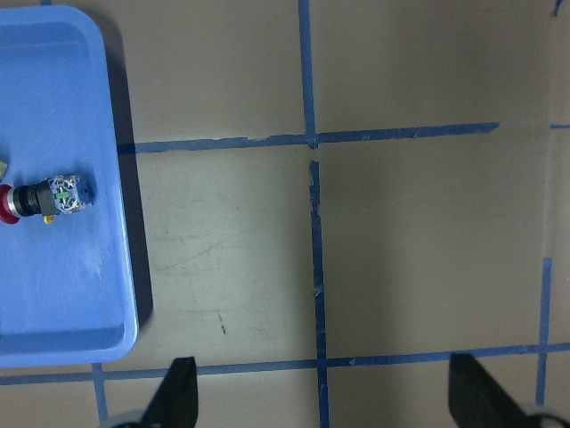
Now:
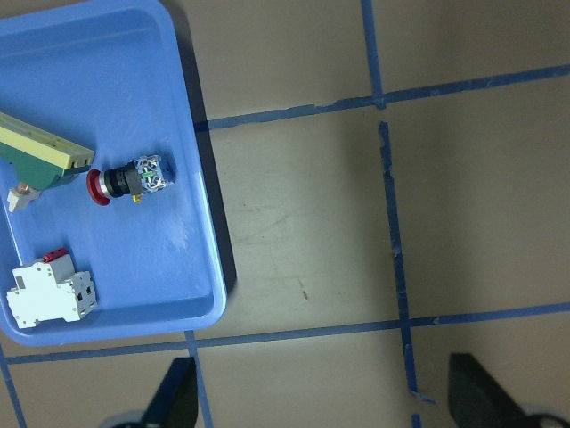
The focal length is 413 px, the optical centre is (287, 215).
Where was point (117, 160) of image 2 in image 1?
[31, 176]
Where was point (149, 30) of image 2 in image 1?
[78, 44]
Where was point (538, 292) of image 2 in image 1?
[450, 338]
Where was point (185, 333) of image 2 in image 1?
[92, 364]
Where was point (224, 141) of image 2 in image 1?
[151, 166]
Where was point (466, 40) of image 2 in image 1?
[396, 92]
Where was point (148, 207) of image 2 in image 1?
[62, 228]
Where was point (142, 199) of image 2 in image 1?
[55, 220]
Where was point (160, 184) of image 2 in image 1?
[76, 206]
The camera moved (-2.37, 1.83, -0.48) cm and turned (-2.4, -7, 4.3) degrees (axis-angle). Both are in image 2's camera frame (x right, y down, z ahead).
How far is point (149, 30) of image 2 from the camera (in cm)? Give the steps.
Same point in image 1: (78, 44)
Lens distortion: small
Without the rotation = (78, 44) rotated by (2.4, 7, -4.3) degrees = (123, 47)
Shift in x = 123 - 149 = -26 px
Pixels from centre = 123 - 287 = -164 px
Depth = (focal length · move right - pixels from centre · move ahead) / shift = (413 · (-2.37) - (-164) · (-0.48)) / (-26) = (-978.81 - 78.72) / (-26) = -1057.53 / (-26) = 40.7 cm
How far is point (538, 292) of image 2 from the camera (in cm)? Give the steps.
Same point in image 1: (450, 338)
Lens distortion: small
Without the rotation = (450, 338) rotated by (2.4, 7, -4.3) degrees = (518, 311)
Shift in x = 518 - 538 = -20 px
Pixels from centre = 518 - 287 = 231 px
Depth = (focal length · move right - pixels from centre · move ahead) / shift = (413 · (-2.37) - 231 · (-0.48)) / (-20) = (-978.81 - (-110.88)) / (-20) = -867.93 / (-20) = 43.4 cm
